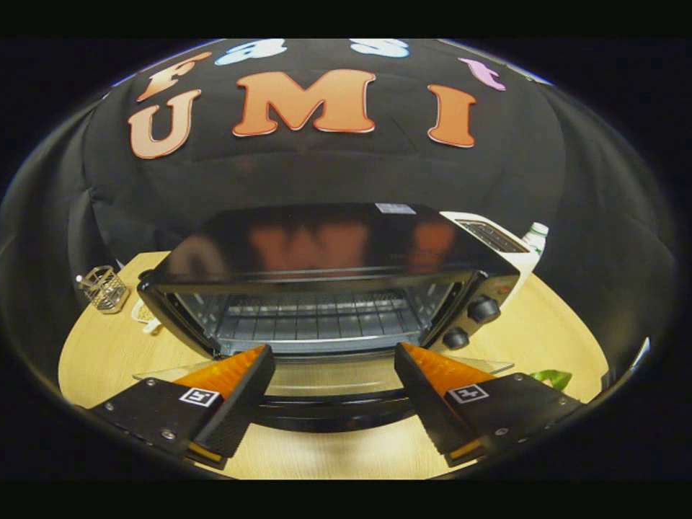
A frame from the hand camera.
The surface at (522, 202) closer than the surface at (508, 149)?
no
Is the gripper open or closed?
Open
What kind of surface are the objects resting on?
A light wood-coloured tabletop
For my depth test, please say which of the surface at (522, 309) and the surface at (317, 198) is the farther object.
the surface at (317, 198)
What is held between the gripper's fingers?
Nothing
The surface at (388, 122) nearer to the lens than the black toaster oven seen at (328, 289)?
no
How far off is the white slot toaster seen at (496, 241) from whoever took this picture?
about 38 cm
